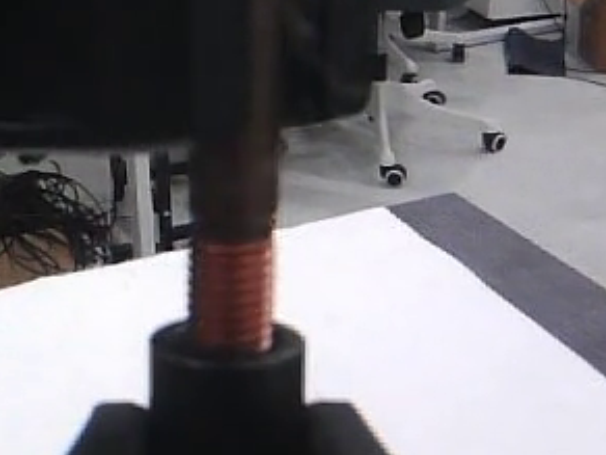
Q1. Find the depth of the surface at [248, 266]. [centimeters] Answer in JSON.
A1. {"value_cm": 11}

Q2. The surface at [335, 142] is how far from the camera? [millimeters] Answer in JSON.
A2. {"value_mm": 2979}

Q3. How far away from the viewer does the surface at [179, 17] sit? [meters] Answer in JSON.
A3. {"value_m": 0.10}

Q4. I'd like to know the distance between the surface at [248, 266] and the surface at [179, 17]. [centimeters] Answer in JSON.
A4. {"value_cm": 3}

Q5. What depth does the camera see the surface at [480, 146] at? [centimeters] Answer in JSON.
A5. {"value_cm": 291}

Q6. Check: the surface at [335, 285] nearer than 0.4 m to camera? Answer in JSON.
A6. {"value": false}

